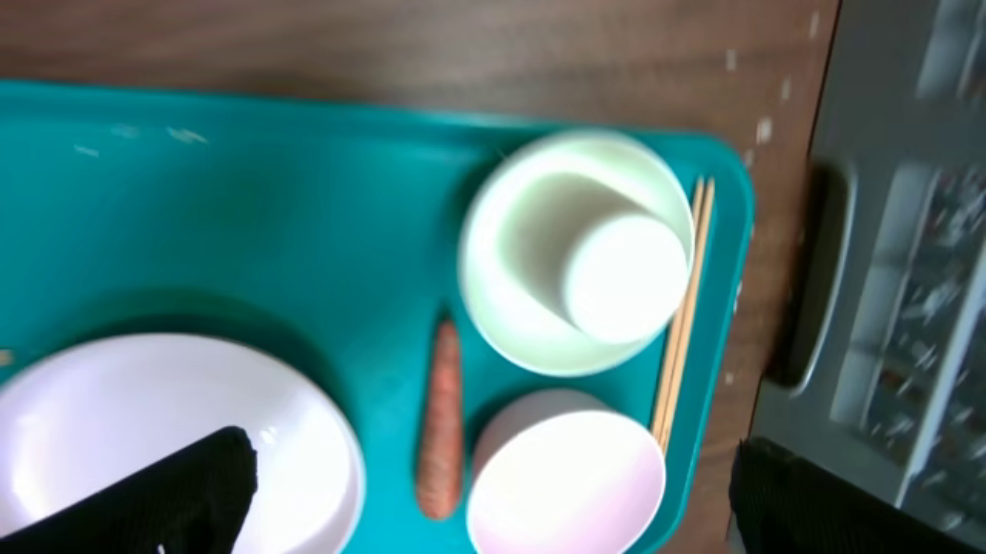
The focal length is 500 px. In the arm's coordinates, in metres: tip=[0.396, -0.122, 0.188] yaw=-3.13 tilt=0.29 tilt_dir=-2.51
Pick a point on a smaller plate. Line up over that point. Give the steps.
Smaller plate: at (117, 400)
Going straight down, the gripper lands at: (411, 244)
Gap right in the image ≈ -0.152 m
Gap up in the image ≈ -0.074 m
Image right, in the arm's axes = (cos(yaw), sin(yaw)) = (cos(-3.13), sin(-3.13)) = (-1.000, -0.012)
Image up, in the arm's axes = (-sin(yaw), cos(yaw)) = (0.012, -1.000)
Move = gap right × image right + gap up × image up = -0.152 × (-1.000, -0.012) + (-0.074) × (0.012, -1.000) = (0.151, 0.076) m
Goal = tip + move = (0.396, -0.122) + (0.151, 0.076) = (0.547, -0.046) m
Length of the move = √(0.151² + 0.076²) = 0.169 m
Lined up already (within 0.02 m)? 0.169 ≥ 0.02, so no
